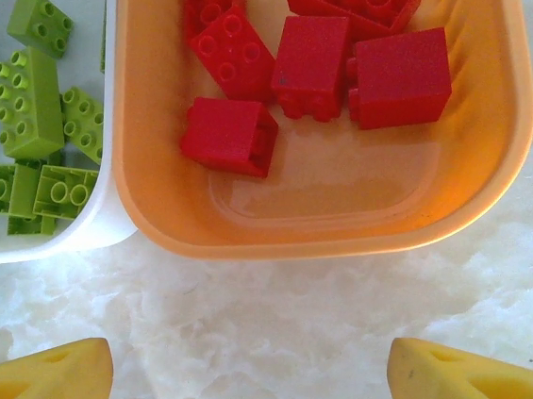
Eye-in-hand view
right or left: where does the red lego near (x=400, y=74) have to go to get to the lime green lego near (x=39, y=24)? left
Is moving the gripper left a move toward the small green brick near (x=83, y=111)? yep
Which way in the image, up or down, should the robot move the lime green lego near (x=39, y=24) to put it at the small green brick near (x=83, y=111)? down
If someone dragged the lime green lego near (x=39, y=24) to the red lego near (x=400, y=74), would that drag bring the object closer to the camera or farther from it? closer
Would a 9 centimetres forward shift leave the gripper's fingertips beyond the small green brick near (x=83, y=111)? nope
